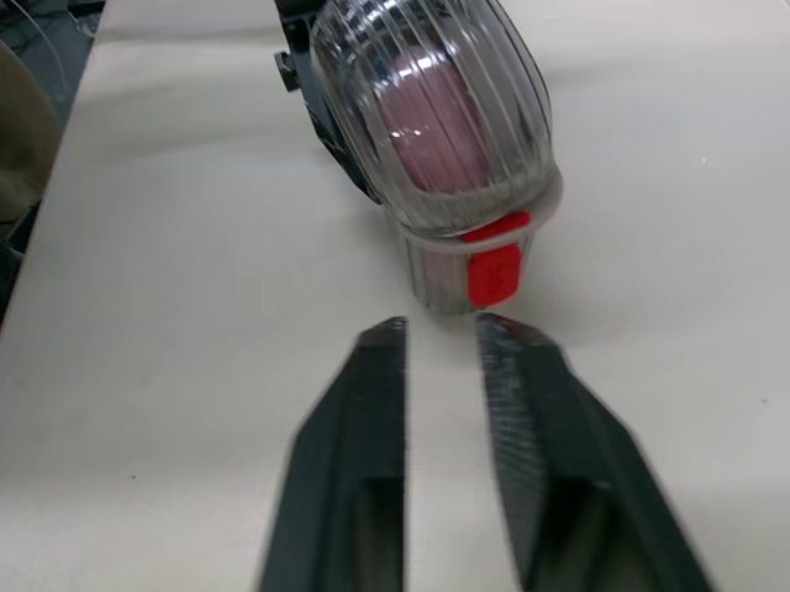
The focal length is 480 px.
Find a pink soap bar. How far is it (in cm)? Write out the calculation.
Pixel: (435, 135)
Endpoints: (408, 57), (459, 190)
Size in pixels = √((459 - 408)² + (190 - 57)²) = 142 px
True size ≈ 3.5 cm
Depth = focal length × true size / size in pixels = 480 × 3.5 / 142 = 11.8 cm
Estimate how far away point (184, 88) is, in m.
0.264
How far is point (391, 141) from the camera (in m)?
0.120
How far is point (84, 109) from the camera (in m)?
0.267
